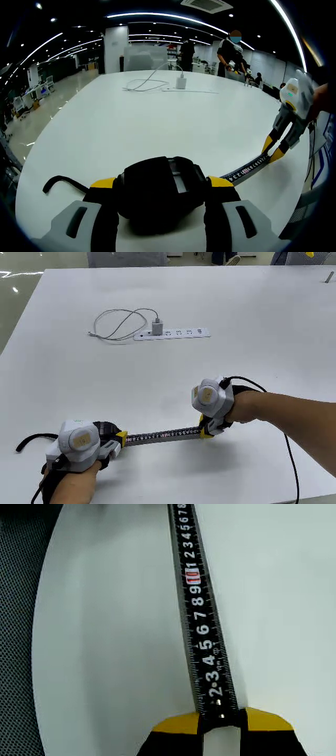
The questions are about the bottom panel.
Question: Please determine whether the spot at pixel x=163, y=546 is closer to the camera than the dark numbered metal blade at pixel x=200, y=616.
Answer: No

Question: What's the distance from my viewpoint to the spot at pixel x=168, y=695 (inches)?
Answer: 5.5

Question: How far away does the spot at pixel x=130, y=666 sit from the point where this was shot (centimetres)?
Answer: 15.2

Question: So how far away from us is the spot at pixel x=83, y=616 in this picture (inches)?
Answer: 6.9

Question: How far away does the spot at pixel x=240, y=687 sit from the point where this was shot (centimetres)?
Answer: 12.6

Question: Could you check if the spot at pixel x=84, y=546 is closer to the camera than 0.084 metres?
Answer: No

